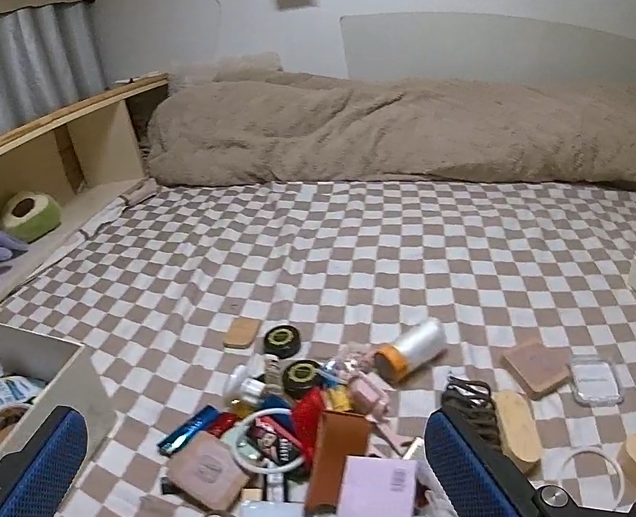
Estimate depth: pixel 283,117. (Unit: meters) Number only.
0.989

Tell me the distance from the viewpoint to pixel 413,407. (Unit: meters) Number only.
0.401

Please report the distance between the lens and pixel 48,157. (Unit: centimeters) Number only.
98.8

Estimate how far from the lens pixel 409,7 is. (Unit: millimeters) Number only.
1000

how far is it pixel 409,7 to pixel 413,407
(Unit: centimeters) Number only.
108.9

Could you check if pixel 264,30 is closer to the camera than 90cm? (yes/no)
No

